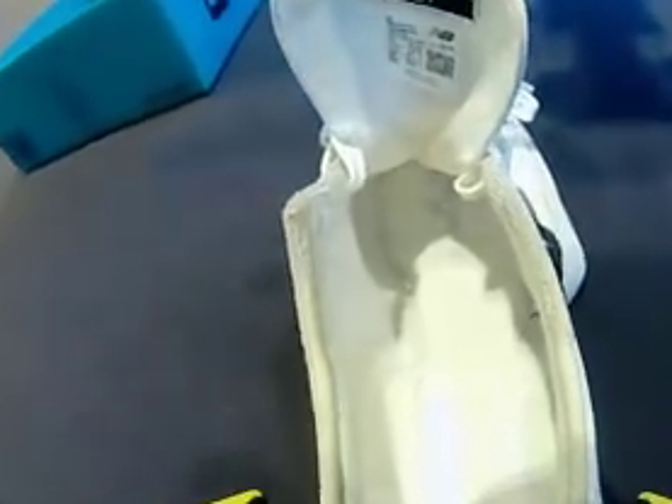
How far off is point (636, 61) from whoever took this picture, in centimeters? A rough figure will do. Leave out the unit.

31

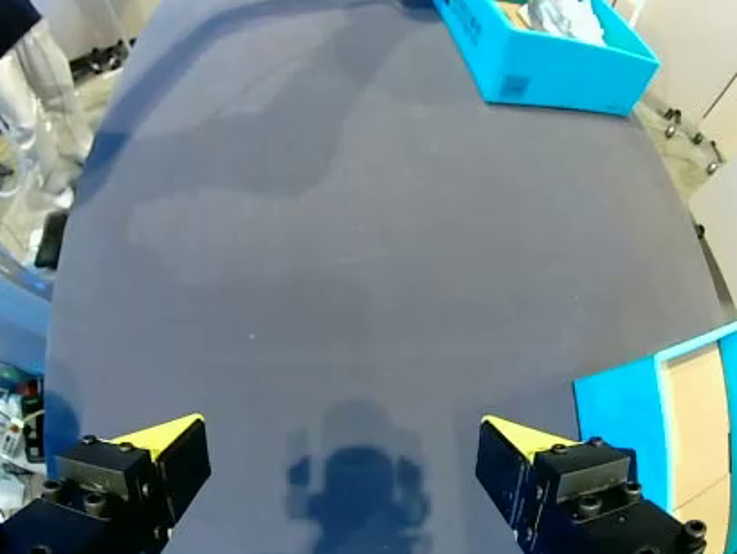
How far off is point (265, 260) from whoever took this picture, in centimeters? A rough figure will do. Leave out the unit.

41

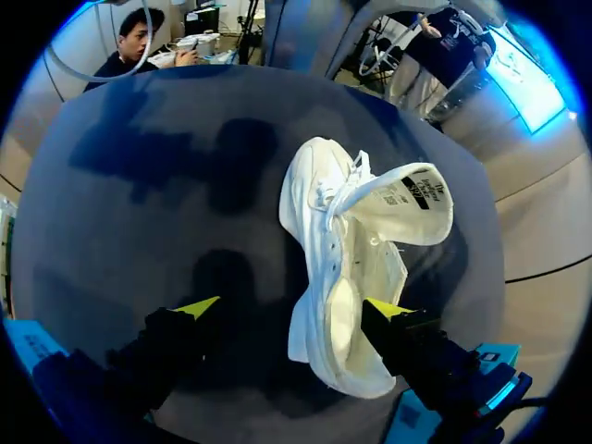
How far off is point (239, 117) from whoever took this picture, in centimeters? A rough figure will do. Leave out the unit.

27

